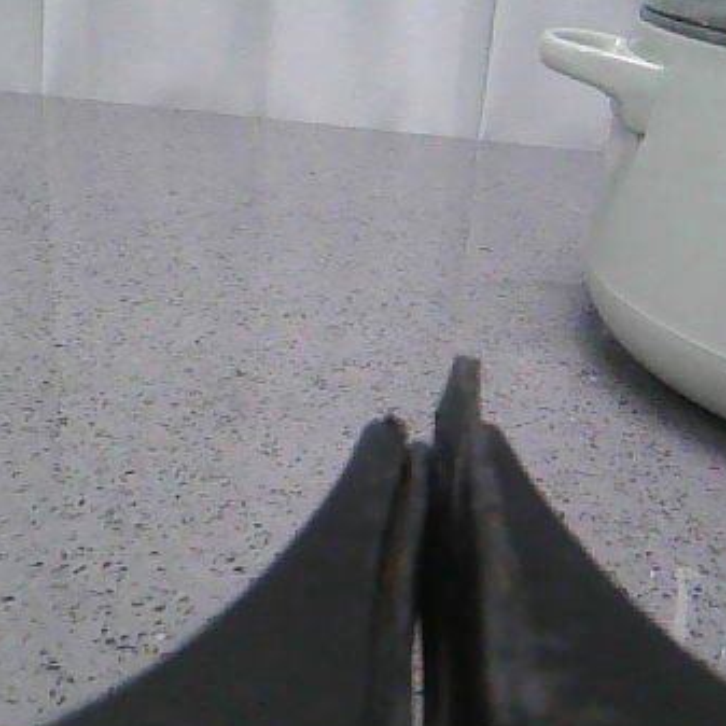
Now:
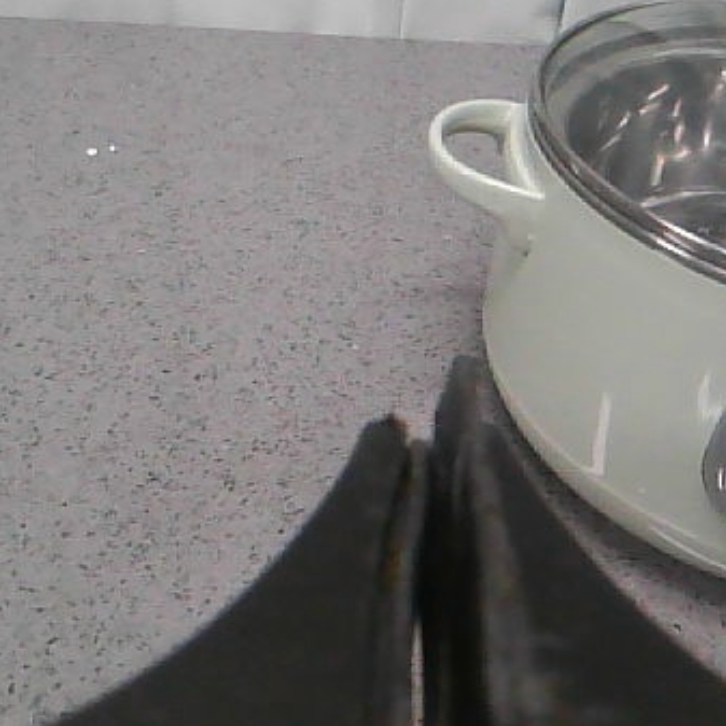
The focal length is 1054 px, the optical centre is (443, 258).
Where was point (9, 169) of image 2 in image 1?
[106, 186]
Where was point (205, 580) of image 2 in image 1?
[300, 446]
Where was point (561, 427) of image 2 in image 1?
[684, 305]
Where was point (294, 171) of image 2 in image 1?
[381, 205]
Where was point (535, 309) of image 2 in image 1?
[653, 188]
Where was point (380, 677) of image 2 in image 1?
on the gripper
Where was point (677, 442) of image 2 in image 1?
out of view
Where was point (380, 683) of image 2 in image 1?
on the gripper
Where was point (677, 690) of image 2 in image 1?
on the gripper
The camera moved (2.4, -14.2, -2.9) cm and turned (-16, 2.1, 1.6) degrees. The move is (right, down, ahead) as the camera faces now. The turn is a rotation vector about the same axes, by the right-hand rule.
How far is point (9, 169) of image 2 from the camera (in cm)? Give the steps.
In image 1: (106, 186)
Lens distortion: small
Corrected for the turn = (106, 186) rotated by (16, -2.1, -1.6) degrees = (35, -116)
Disparity in y = -116 − 169 = -285 px
Pixels from centre = -116 − 258 = -374 px
Depth = (focal length × move down − pixels from centre × move ahead) ÷ disparity = (1054 × (-14.2) − (-374) × (-2.9)) ÷ (-285) = (-14966.8 − 1084.6) ÷ (-285) = -16051.4 ÷ (-285) = 56.3 cm
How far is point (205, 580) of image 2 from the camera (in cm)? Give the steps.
In image 1: (300, 446)
Lens distortion: small
Corrected for the turn = (300, 446) rotated by (16, -2.1, -1.6) degrees = (263, 154)
Disparity in y = 154 − 580 = -426 px
Pixels from centre = 154 − 258 = -104 px
Depth = (focal length × move down − pixels from centre × move ahead) ÷ disparity = (1054 × (-14.2) − (-104) × (-2.9)) ÷ (-426) = (-14966.8 − 301.6) ÷ (-426) = -15268.4 ÷ (-426) = 35.8 cm
